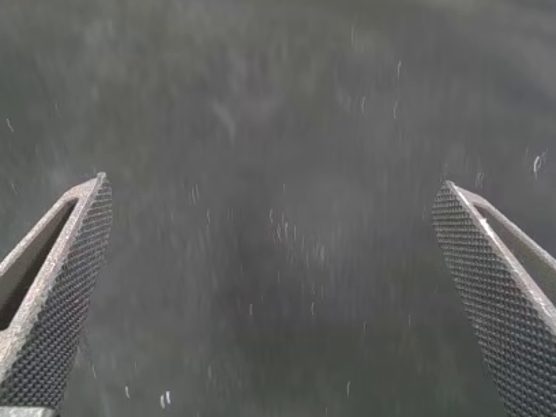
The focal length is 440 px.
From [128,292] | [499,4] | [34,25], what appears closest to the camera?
[128,292]

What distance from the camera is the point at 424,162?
252mm

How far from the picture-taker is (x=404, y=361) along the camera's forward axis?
0.203 metres

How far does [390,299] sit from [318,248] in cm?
4.1

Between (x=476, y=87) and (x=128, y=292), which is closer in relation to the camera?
(x=128, y=292)

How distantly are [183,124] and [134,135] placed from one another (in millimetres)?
26

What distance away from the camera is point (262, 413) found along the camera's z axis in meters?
0.181

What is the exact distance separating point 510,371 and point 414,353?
0.364ft

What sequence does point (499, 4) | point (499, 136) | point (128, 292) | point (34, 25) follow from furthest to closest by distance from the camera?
point (499, 4)
point (499, 136)
point (34, 25)
point (128, 292)

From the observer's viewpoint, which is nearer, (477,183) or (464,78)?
(477,183)

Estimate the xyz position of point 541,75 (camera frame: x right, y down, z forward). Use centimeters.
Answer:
(17.0, -8.6, 30.2)

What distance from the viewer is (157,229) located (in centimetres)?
20.4

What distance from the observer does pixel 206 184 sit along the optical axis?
218 mm

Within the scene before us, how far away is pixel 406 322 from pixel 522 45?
0.712ft

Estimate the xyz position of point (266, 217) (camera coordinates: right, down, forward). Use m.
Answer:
(-0.006, 0.004, 0.218)

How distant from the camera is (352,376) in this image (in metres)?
0.195

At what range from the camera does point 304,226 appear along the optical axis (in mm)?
220

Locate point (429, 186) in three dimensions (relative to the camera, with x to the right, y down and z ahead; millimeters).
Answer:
(81, -12, 246)

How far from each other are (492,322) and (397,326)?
0.106 m

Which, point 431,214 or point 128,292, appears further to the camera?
point 431,214

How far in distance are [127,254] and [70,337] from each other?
0.102m

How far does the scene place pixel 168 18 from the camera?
0.845 feet

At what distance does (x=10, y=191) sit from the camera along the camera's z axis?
0.196m
